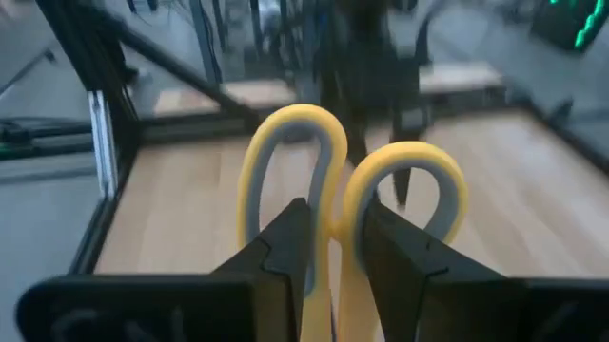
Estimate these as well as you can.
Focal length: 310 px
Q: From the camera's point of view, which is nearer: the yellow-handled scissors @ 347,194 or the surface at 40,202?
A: yellow-handled scissors @ 347,194
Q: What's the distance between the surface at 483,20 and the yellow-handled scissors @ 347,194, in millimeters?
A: 3746
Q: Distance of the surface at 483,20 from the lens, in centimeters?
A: 304.5
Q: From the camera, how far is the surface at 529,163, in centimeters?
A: 49.4
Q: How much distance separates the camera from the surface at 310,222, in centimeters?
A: 9.8
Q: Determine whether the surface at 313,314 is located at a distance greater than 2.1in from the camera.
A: yes
